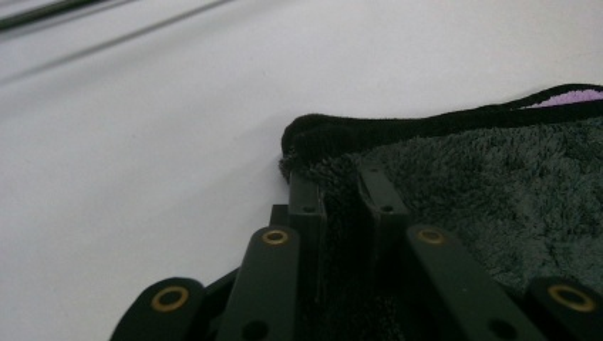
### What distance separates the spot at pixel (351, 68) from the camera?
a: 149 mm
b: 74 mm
a

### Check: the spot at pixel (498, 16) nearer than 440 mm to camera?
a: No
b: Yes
b

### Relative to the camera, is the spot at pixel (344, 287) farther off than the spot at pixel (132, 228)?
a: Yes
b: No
b

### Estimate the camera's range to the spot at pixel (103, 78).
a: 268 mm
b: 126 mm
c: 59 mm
b

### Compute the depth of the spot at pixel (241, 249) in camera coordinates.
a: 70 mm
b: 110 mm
b

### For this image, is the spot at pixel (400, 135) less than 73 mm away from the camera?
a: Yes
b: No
b

